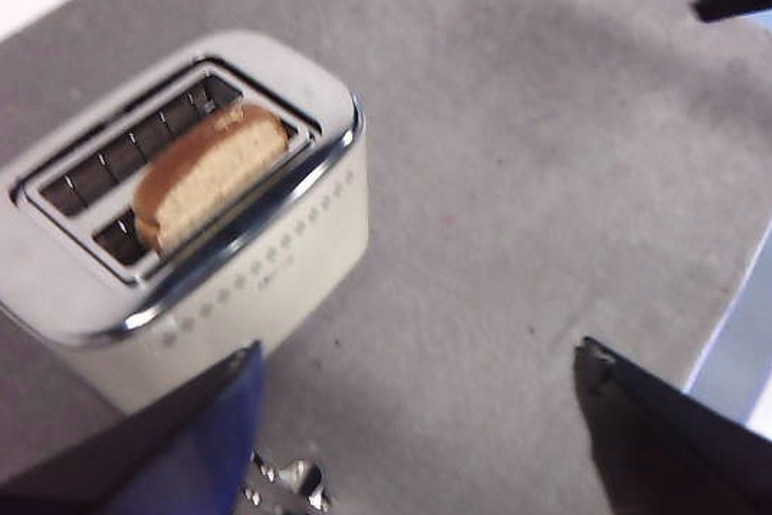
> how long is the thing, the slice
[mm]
About 115 mm.
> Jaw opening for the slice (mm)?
About 48 mm.
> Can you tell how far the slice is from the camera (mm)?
About 398 mm.
